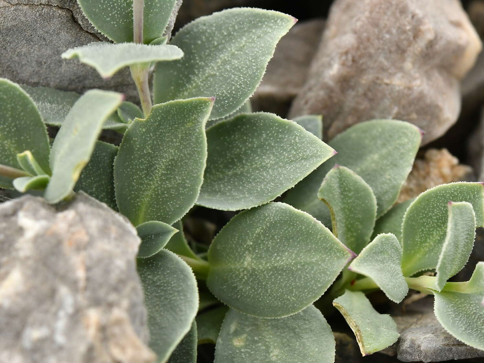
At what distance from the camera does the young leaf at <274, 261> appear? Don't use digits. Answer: Seven inches
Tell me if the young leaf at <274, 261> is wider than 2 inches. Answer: No
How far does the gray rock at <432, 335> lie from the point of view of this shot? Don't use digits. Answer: Seven inches
